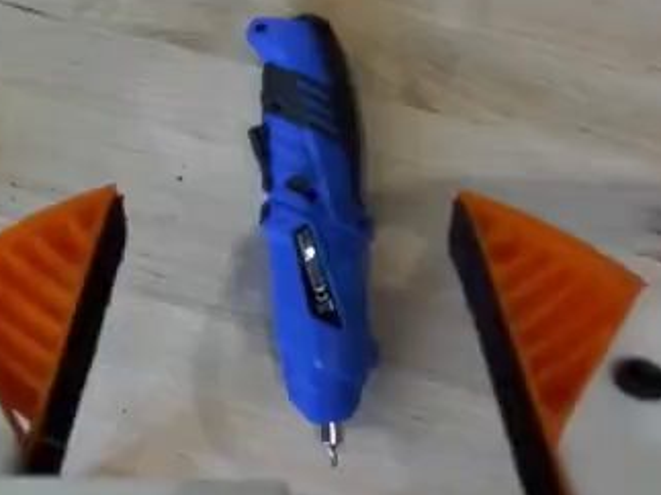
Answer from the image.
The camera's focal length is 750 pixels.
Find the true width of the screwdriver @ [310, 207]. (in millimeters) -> 51 mm.
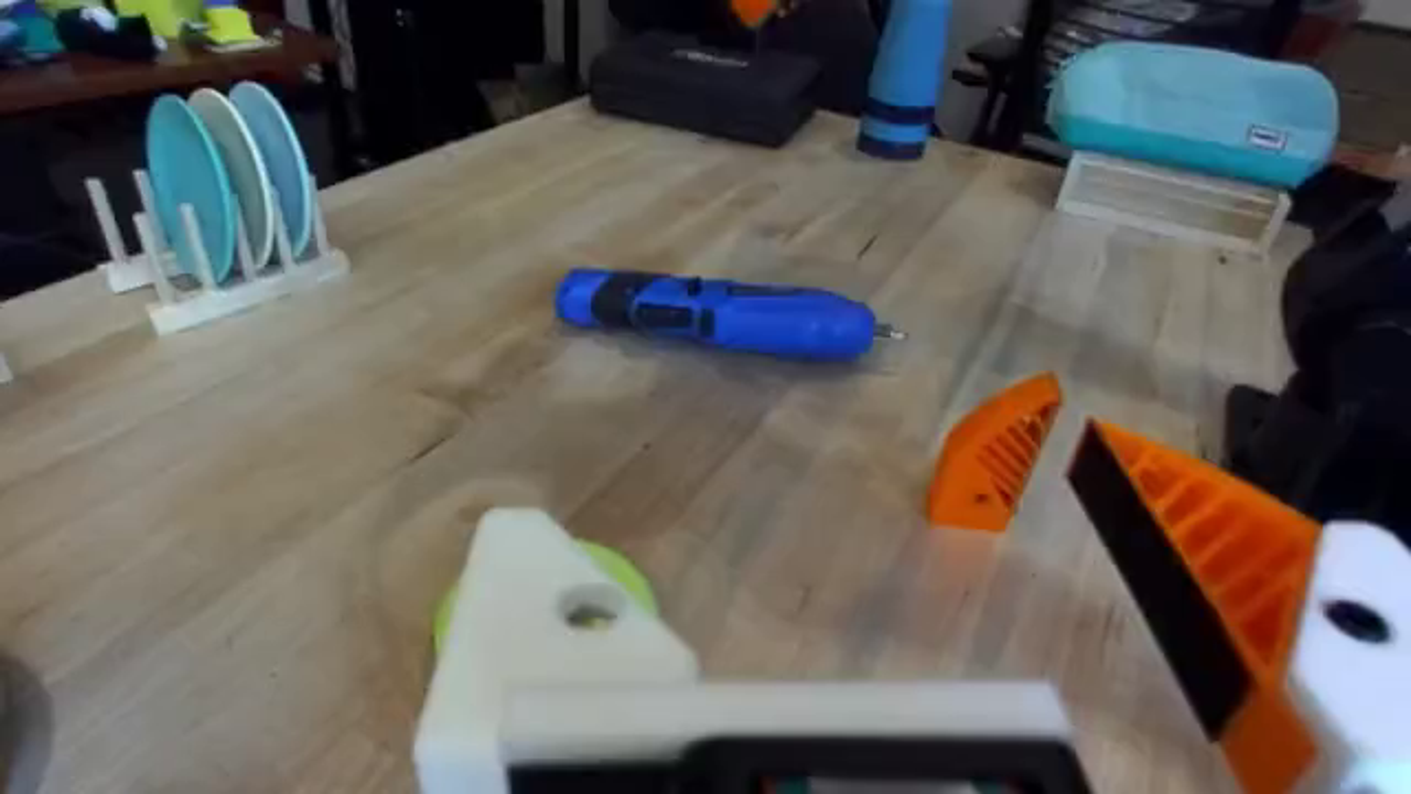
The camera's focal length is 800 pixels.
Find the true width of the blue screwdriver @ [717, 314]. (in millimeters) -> 43 mm.
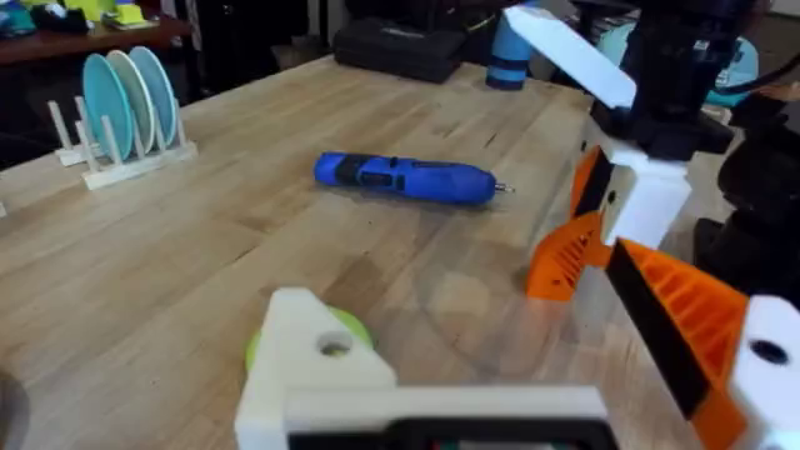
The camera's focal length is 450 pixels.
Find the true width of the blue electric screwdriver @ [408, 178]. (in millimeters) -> 43 mm.
